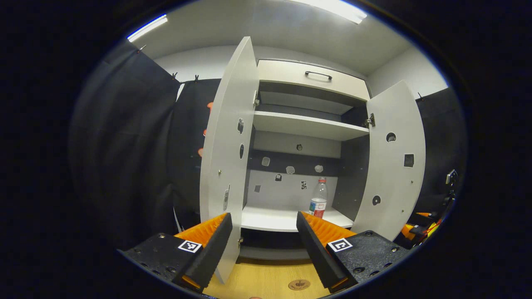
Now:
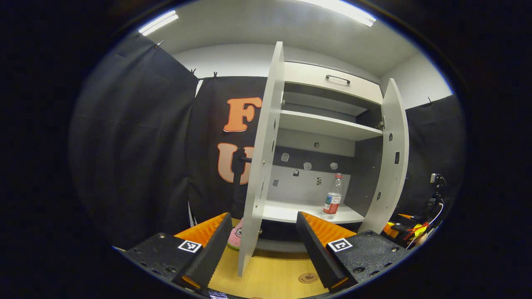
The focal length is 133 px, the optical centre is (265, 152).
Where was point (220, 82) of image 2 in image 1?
[201, 85]
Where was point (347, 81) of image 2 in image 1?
[329, 77]
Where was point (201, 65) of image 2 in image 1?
[184, 69]
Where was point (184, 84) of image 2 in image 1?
[165, 89]
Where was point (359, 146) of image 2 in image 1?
[345, 146]
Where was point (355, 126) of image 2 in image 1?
[341, 126]
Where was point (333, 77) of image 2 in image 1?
[313, 73]
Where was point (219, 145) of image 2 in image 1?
[200, 151]
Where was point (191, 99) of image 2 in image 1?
[172, 104]
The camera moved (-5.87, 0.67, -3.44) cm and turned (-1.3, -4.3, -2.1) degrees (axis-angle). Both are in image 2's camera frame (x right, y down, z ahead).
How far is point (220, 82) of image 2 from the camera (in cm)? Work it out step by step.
Same point in image 1: (201, 85)
Lens distortion: too large to triangulate
Estimated depth ≈ 94.1 cm
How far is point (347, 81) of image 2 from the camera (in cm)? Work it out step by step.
Same point in image 1: (329, 77)
Lens distortion: too large to triangulate
Estimated depth ≈ 44.8 cm
